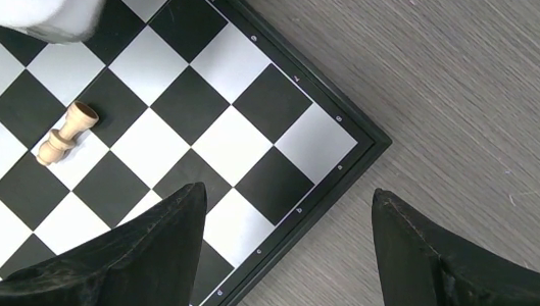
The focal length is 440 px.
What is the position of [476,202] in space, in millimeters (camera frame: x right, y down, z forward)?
(135, 32, 280)

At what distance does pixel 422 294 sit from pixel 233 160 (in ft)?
0.630

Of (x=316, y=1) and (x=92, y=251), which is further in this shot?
(x=316, y=1)

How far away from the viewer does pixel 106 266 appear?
0.082 metres

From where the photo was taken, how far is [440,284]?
3.02 inches

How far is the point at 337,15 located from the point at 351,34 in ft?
0.050

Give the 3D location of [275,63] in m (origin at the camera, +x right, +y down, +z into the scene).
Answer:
(0.003, -0.054, 0.268)

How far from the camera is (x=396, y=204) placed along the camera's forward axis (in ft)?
0.403

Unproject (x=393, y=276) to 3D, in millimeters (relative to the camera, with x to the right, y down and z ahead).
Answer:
(32, 32, 113)

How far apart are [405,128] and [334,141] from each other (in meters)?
0.053

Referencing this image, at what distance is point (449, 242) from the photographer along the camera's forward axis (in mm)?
94

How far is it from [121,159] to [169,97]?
0.159 ft

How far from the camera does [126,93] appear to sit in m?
0.275

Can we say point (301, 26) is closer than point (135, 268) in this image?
No

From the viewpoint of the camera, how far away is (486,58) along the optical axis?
0.277m

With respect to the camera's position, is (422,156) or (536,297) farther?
(422,156)

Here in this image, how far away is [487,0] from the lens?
10.88 inches

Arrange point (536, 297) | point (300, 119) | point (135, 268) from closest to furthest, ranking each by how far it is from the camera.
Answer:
point (536, 297) → point (135, 268) → point (300, 119)

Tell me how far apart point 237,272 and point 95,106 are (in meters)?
0.134

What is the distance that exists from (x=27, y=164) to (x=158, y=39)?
0.370 feet

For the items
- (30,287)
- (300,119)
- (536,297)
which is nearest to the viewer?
(536,297)

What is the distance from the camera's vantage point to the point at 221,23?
26.9 cm

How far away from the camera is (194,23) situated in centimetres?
27.1
